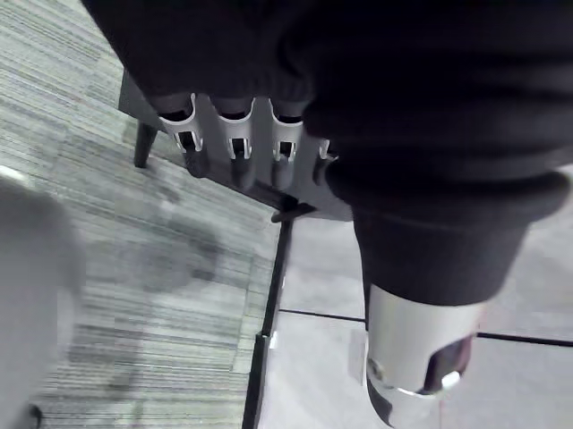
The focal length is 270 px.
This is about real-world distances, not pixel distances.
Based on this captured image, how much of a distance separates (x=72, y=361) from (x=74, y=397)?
63 mm

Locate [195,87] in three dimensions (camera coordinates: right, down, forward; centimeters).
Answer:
(-2.9, -4.1, 8.1)

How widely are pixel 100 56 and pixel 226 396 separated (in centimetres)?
82.1

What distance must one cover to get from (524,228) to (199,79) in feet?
0.304

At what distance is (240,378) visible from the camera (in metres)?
0.676

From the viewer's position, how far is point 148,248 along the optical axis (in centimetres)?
59.7

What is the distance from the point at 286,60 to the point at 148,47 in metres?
0.037

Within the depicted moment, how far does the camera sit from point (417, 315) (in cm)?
8.3

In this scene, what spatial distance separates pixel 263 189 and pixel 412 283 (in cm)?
74.4

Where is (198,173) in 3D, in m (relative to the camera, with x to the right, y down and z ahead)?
(-0.065, -0.034, 0.183)

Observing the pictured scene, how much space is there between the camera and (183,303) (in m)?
0.626

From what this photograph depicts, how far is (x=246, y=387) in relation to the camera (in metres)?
0.682

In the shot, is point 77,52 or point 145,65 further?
point 77,52

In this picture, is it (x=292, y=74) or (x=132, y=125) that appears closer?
(x=292, y=74)

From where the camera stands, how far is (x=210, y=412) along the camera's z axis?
2.042 feet

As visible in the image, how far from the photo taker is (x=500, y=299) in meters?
0.368

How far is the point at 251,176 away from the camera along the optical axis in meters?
0.191

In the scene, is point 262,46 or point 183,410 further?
point 183,410

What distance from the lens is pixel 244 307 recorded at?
713mm

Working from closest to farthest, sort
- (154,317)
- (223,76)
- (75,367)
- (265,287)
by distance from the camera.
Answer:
1. (223,76)
2. (75,367)
3. (154,317)
4. (265,287)

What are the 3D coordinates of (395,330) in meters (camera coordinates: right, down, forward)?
(0.035, 0.037, 0.094)

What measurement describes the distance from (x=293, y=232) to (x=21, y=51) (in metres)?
0.719

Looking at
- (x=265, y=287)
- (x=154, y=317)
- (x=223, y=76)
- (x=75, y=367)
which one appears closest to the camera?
(x=223, y=76)
